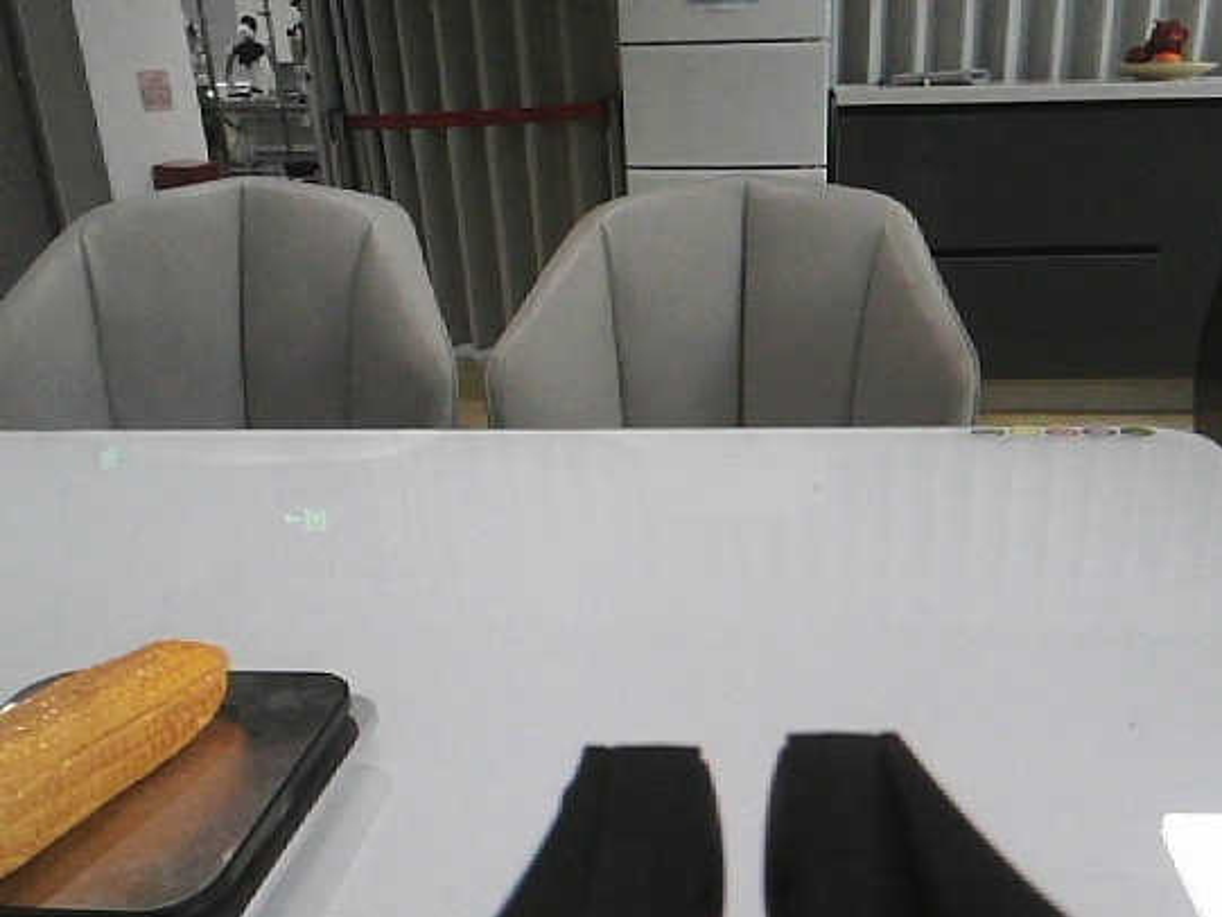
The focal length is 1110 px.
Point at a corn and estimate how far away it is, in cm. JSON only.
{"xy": [82, 739], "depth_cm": 36.6}
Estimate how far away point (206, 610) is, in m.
0.605
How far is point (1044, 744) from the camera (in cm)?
46.9
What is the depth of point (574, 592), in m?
0.615
